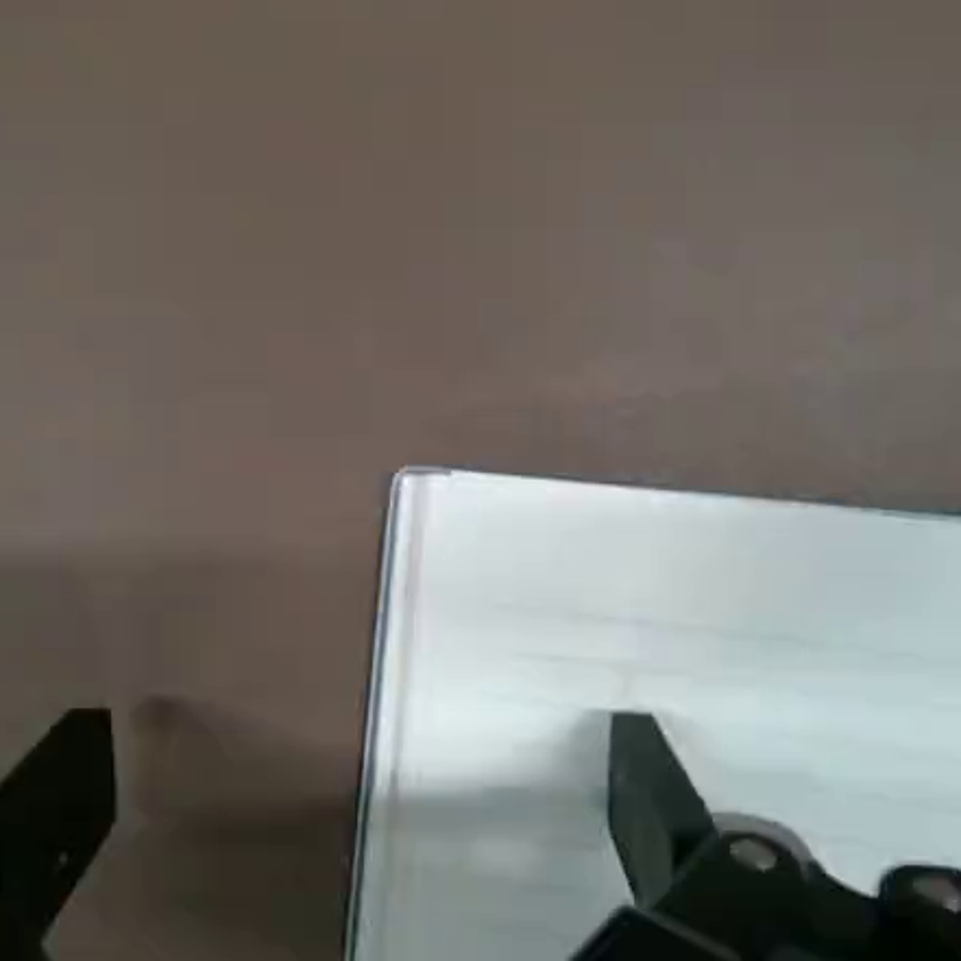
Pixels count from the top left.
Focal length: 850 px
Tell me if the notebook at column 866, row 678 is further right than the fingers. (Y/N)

Y

